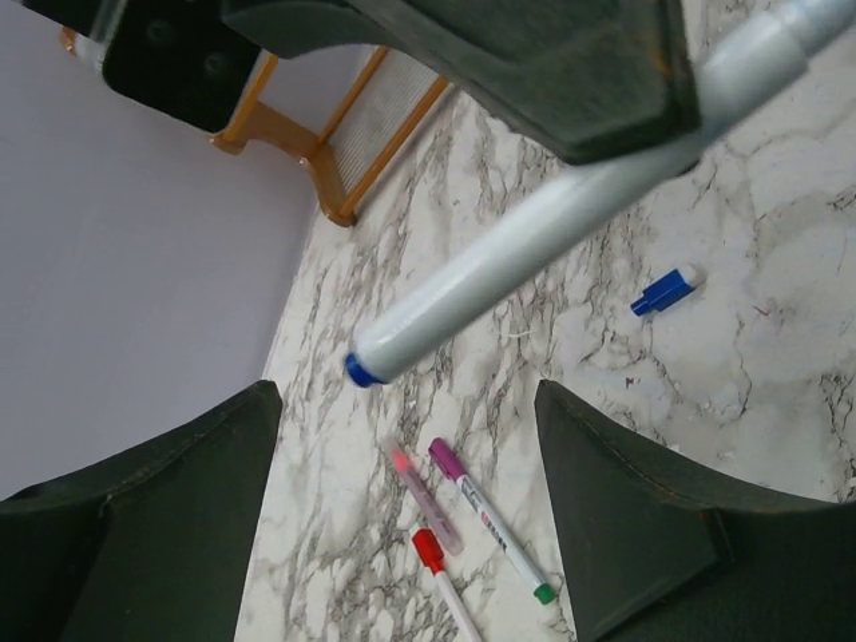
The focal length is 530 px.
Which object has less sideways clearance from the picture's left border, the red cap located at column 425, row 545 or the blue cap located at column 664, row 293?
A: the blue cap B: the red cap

B

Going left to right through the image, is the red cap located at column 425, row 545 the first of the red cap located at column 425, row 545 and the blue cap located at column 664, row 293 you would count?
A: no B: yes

B

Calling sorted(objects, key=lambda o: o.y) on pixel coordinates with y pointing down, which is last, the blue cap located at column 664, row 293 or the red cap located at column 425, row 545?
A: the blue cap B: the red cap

B

